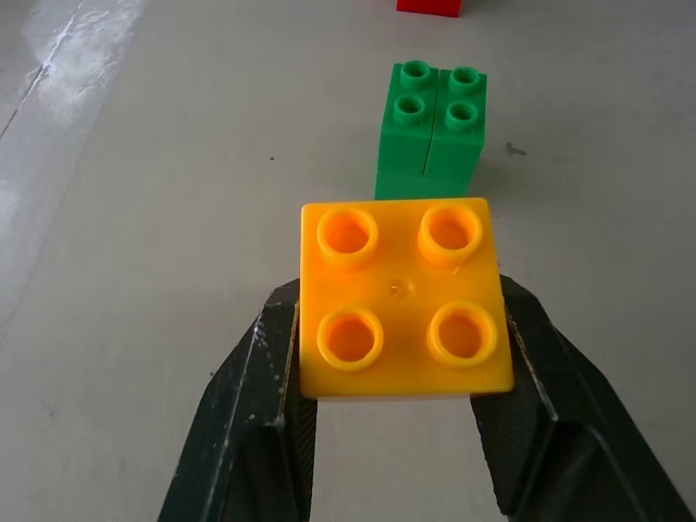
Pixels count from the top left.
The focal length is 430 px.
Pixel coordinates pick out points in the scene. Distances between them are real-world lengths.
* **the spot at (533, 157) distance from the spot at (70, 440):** 18.1 centimeters
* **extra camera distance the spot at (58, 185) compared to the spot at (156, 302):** 2.3 centimeters
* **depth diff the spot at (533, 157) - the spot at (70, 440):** 4.3 centimeters
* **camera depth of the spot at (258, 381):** 6.4 centimeters
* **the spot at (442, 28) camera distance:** 20.2 centimeters
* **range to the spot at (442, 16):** 20.6 centimeters
